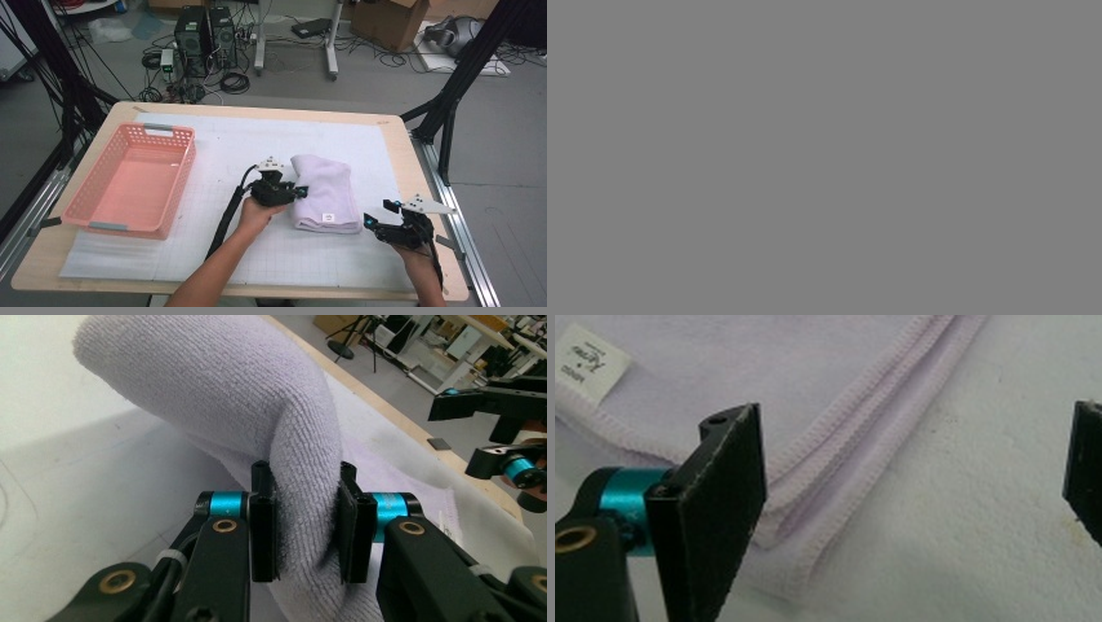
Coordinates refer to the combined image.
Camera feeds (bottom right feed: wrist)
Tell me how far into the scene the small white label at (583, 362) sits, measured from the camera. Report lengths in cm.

~18.0 centimeters.

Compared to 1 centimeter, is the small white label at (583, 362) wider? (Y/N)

Y.

